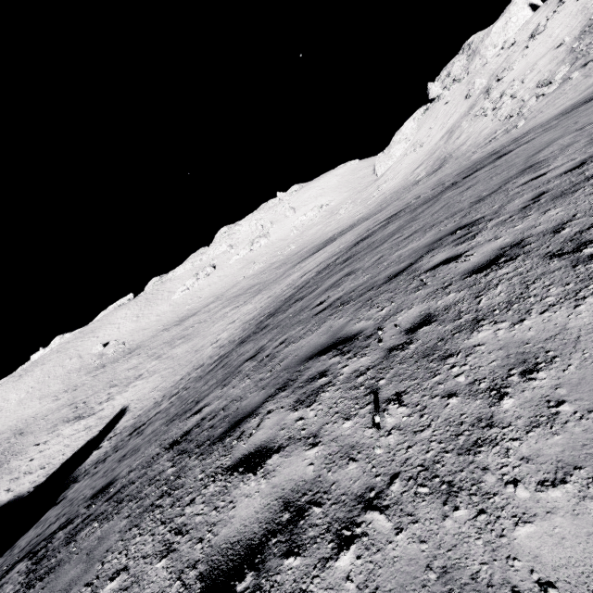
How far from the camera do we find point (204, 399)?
23.8 ft

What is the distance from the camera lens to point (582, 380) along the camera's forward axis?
5.63 ft

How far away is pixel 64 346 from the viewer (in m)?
68.2

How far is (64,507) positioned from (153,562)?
9811 mm

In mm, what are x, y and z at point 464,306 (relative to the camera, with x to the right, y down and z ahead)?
(1817, 105, 3203)

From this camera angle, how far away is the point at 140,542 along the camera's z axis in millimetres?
2857

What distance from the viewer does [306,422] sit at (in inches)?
119

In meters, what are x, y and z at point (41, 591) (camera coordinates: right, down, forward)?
(-2.88, 3.33, 3.35)

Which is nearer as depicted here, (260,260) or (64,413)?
(64,413)

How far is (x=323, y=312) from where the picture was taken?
707 cm

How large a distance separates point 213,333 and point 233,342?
14480 millimetres

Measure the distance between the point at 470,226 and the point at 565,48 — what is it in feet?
145

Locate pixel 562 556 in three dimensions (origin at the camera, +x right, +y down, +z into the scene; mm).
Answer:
(1029, 1004, 1146)

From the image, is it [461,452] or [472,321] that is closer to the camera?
[461,452]

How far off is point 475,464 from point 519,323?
1365mm

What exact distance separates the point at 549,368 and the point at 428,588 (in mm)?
1469

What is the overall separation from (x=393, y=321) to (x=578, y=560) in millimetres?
2902

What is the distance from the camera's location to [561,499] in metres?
1.30

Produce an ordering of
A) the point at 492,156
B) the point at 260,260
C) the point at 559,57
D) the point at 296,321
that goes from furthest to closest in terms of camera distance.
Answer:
the point at 260,260, the point at 559,57, the point at 492,156, the point at 296,321

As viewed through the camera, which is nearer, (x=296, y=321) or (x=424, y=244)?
(x=424, y=244)

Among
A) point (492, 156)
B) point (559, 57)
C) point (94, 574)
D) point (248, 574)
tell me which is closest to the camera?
point (248, 574)

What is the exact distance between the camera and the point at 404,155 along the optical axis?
191 feet

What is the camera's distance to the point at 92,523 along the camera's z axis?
14.6 ft
